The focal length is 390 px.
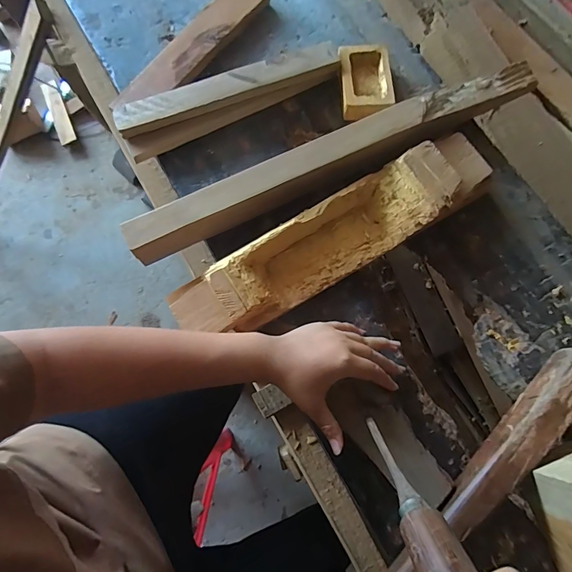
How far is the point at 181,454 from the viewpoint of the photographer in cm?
57.7

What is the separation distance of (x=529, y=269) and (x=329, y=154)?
27.8 centimetres

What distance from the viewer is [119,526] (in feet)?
1.27

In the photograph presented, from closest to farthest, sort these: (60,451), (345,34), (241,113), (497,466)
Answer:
(497,466) → (60,451) → (241,113) → (345,34)

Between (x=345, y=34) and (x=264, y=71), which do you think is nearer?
(x=264, y=71)

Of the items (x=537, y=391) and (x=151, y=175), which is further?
(x=151, y=175)

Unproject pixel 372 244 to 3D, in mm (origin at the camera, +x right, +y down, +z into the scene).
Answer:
(103, -49, 468)

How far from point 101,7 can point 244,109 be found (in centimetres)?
27.6

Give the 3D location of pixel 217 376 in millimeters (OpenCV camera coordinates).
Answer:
(-65, 87, 366)

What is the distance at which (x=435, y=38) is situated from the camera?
2.782 ft

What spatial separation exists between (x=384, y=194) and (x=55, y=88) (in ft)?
4.33

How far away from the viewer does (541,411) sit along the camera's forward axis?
38.1 centimetres

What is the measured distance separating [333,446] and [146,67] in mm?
531

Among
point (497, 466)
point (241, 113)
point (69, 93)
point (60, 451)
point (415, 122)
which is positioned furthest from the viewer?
point (69, 93)

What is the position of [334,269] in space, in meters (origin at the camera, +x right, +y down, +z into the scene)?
(0.057, -0.019, 0.455)

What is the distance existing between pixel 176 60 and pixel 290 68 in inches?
6.07

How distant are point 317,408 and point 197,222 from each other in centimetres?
23.8

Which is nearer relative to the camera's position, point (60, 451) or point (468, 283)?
point (60, 451)

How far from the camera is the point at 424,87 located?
21.55 inches

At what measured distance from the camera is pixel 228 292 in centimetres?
41.1

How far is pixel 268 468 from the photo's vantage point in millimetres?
1036

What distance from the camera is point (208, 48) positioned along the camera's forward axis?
21.36 inches

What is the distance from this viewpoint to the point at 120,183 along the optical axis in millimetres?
1237
